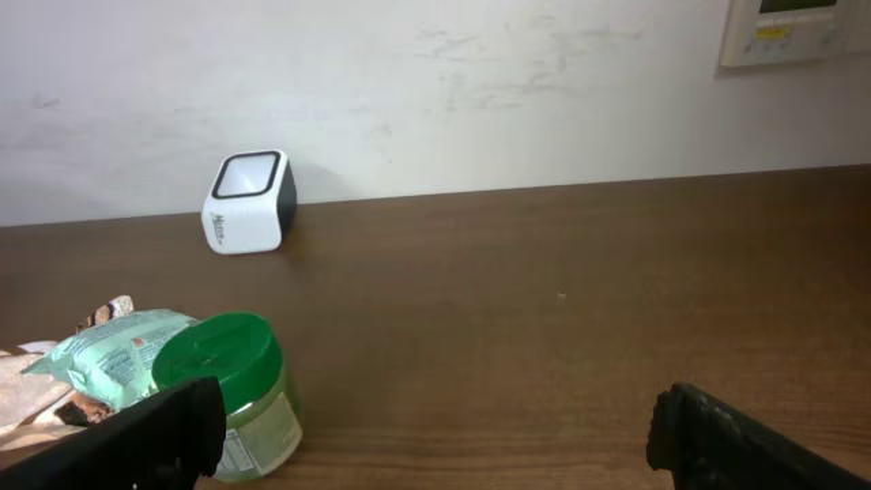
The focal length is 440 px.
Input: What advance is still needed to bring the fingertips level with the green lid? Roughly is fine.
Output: 0.13 m
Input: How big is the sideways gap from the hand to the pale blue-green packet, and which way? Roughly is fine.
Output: left 0.22 m
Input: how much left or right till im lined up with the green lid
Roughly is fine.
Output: left 0.12 m
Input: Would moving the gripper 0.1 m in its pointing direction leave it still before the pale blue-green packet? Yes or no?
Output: yes
